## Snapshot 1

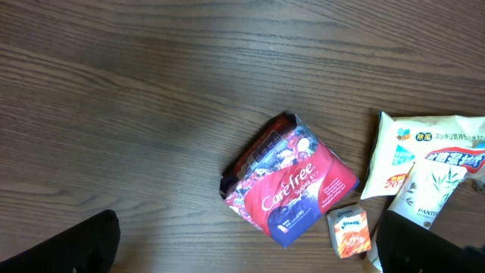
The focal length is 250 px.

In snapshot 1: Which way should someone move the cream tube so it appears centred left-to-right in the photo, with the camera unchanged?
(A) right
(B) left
(B) left
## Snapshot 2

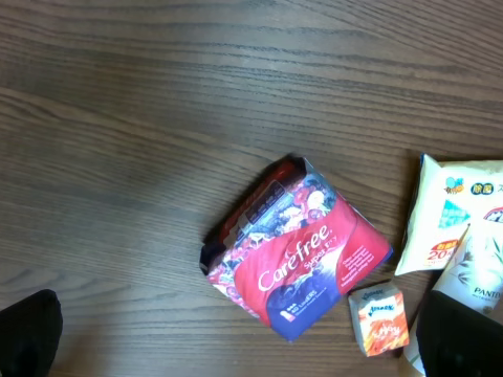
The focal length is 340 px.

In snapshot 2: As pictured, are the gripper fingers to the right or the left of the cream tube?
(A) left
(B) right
(A) left
